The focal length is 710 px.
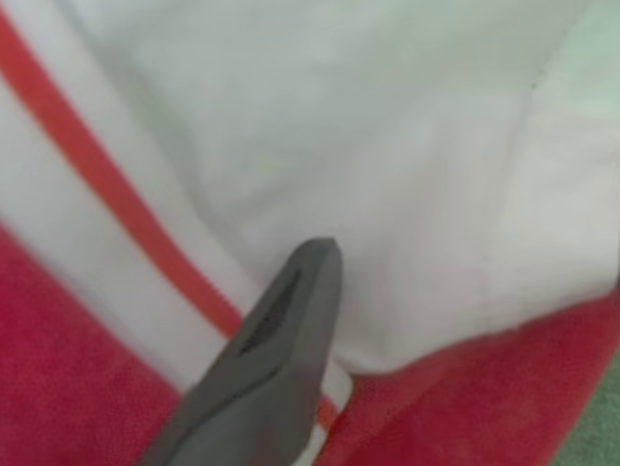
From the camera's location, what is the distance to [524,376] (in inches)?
4.15

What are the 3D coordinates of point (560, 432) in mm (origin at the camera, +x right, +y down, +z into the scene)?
(36, 29, 103)

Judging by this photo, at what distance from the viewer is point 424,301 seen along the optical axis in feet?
0.33

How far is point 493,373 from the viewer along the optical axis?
4.12 inches

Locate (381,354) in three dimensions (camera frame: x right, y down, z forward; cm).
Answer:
(1.0, 1.7, 10.3)

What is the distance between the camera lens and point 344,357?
0.345 feet

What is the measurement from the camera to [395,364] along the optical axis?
0.10 metres

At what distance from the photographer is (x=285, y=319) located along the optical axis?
9.5cm

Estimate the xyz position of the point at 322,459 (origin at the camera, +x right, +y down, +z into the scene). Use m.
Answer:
(0.002, 0.032, 0.109)

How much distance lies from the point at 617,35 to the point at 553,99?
0.01m

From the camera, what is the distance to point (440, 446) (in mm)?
106

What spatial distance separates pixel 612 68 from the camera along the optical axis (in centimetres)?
9.6

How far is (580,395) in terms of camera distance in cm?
10.3
